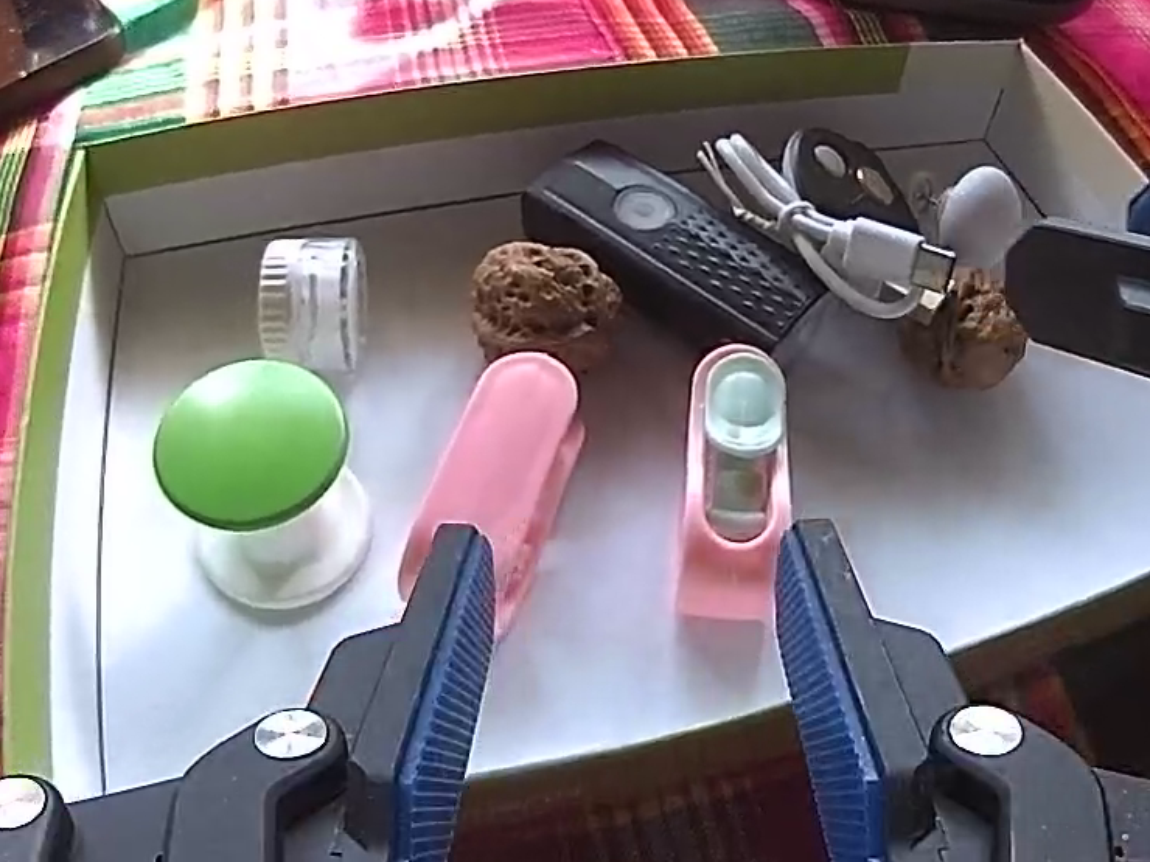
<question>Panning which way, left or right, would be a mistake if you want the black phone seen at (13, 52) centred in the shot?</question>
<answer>right</answer>
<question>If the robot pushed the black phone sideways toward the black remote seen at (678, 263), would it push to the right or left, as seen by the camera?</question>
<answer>right</answer>
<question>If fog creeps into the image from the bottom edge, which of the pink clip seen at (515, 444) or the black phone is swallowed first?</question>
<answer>the pink clip</answer>
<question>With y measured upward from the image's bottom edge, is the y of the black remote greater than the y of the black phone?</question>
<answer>no</answer>
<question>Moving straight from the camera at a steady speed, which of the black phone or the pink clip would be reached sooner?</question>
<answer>the pink clip</answer>
